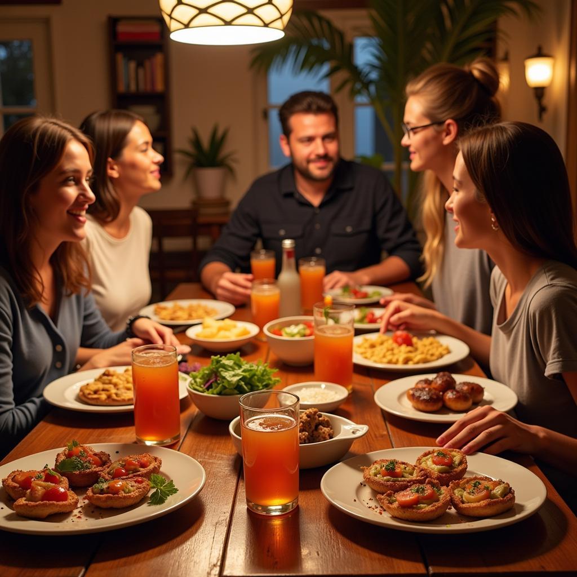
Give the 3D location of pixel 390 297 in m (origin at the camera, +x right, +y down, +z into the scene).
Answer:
(0.34, 0.03, 2.38)

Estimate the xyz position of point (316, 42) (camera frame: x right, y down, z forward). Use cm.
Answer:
(23, -202, 589)

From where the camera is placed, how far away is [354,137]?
6004mm

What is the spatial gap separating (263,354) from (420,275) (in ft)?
5.00

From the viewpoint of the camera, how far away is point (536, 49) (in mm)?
5480

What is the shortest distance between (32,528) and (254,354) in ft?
3.47

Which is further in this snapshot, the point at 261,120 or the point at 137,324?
the point at 261,120

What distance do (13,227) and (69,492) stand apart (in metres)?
1.01

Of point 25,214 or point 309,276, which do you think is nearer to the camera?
point 25,214

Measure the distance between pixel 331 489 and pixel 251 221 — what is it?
2.47 meters

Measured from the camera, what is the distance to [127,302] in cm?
284

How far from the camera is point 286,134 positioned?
3516 millimetres

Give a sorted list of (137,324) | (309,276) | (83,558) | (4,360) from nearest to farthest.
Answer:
(83,558) < (4,360) < (137,324) < (309,276)

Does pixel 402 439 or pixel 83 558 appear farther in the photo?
pixel 402 439

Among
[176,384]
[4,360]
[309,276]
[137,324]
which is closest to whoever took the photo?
[176,384]

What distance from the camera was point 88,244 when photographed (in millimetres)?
2576

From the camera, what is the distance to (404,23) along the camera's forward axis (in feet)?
14.6

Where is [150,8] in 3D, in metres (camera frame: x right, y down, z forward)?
(-1.11, -2.25, 5.75)

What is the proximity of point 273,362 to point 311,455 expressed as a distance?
2.36ft

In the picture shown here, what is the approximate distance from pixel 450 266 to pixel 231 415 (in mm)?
1339

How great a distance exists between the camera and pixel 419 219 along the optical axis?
19.0ft

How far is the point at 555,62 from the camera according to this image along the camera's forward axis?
496 cm

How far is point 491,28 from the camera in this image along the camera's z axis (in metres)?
5.39
